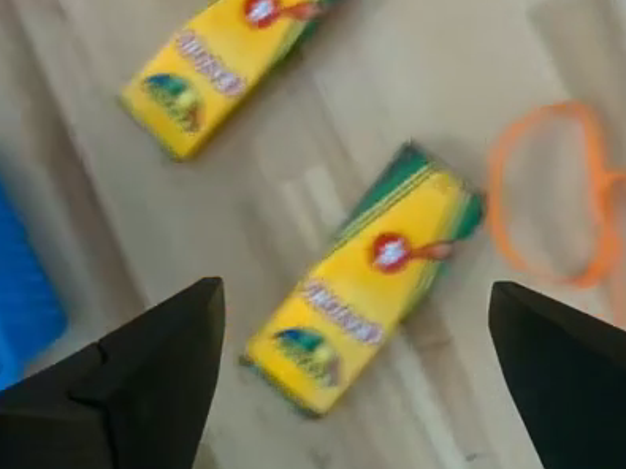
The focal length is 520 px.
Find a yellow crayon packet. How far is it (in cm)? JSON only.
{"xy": [216, 59], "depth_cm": 19.1}
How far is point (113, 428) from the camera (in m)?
0.060
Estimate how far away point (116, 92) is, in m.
0.209
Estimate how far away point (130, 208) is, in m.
0.208
